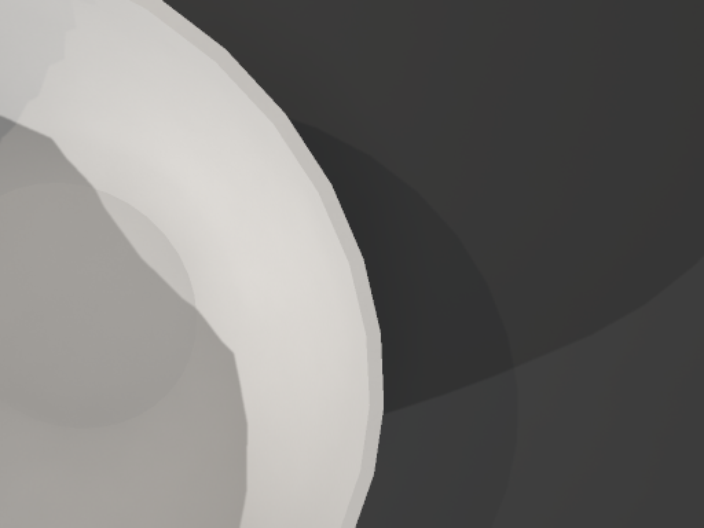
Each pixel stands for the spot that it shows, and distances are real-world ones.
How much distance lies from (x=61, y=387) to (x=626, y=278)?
0.557 feet

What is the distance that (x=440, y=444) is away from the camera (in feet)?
0.648

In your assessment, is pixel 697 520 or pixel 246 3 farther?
pixel 697 520

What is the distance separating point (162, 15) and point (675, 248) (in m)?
0.147

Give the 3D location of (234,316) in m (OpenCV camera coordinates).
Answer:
(-0.034, 0.015, 0.184)

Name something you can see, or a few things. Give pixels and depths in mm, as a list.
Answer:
- bowl (171,288): 185 mm

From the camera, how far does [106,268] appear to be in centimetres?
18.4

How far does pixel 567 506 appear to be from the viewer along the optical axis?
201 mm

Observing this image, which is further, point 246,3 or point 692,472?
point 692,472

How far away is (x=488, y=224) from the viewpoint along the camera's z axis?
0.182 m

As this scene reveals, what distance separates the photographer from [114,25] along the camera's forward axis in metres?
0.134

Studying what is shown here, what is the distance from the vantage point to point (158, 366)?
0.190 metres

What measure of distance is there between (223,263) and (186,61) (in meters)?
0.064

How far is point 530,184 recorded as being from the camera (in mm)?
179

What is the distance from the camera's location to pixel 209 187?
0.169 metres

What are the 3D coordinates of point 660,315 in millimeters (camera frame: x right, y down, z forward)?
(89, 15, 186)

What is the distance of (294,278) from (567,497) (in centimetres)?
11.3

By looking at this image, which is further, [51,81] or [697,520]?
[697,520]
